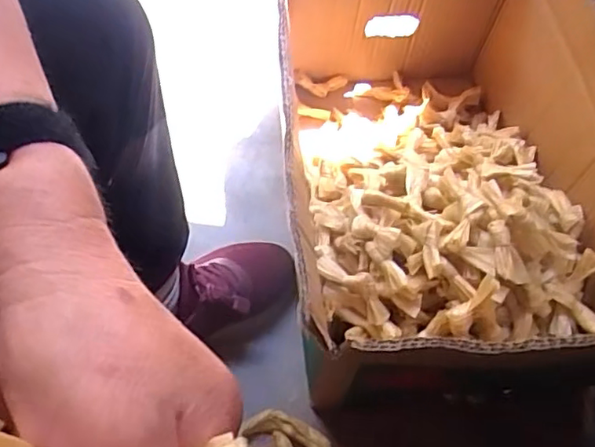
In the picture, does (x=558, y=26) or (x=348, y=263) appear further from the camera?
(x=558, y=26)

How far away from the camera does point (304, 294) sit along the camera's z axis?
0.411 m

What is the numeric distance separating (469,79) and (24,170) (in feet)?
2.444

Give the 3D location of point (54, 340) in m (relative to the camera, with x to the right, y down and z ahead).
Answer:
(-0.067, 0.032, 0.163)

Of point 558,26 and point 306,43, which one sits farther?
point 306,43

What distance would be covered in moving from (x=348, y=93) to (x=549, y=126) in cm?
26.4

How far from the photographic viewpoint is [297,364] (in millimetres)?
665

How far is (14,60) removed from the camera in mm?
222

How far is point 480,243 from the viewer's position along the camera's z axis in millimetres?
542

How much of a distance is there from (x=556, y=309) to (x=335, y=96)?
41.8cm

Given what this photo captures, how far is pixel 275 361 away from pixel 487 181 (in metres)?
0.296

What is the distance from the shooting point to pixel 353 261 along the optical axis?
0.548m

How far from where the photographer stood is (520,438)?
67.0 cm

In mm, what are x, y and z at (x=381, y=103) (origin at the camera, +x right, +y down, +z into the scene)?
(113, -165, 814)

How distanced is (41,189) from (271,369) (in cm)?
51.0

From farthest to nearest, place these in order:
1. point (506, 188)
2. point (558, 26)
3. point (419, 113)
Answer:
point (419, 113) > point (558, 26) > point (506, 188)

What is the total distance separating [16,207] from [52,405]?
0.063m

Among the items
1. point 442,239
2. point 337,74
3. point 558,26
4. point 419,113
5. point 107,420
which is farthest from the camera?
point 337,74

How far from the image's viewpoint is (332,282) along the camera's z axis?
0.534 metres

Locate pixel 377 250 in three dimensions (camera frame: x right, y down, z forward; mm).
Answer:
(68, 23, 521)

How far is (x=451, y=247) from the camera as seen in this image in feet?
1.711

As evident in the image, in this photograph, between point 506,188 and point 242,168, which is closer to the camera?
point 506,188

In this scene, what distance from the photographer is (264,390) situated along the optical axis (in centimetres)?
65.9
